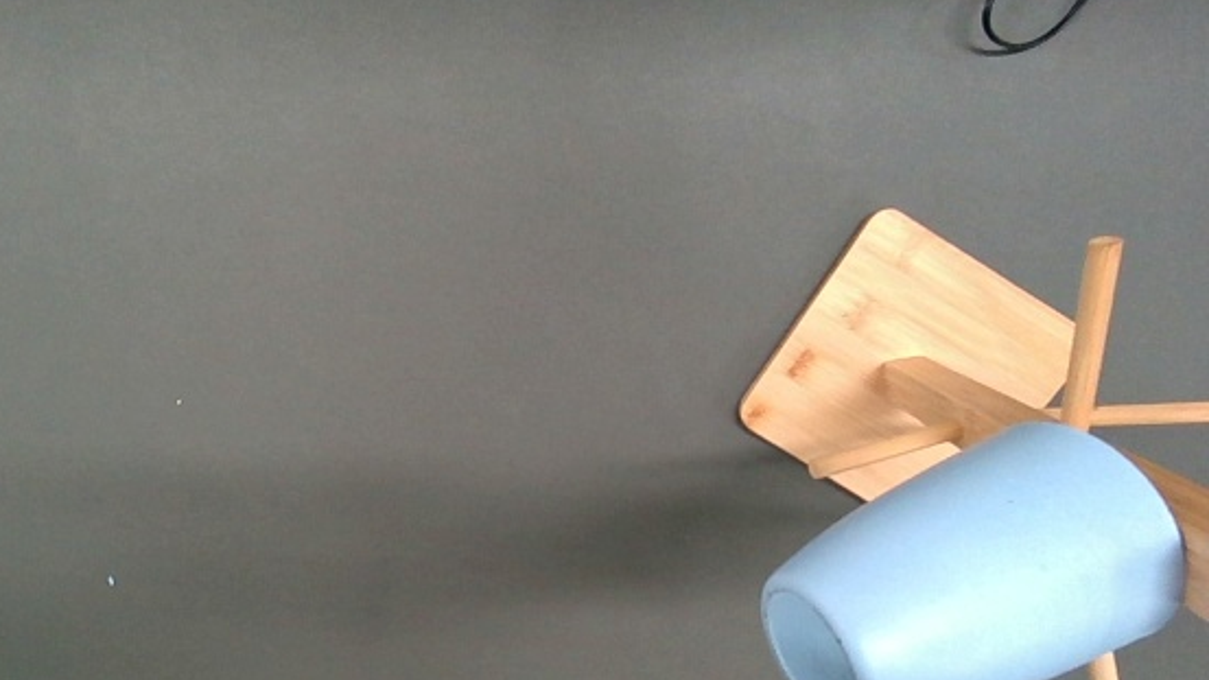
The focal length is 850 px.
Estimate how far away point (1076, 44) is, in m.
0.490
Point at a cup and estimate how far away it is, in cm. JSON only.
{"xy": [1026, 558], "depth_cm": 25.6}
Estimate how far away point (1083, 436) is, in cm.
28.0
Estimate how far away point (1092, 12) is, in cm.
48.5
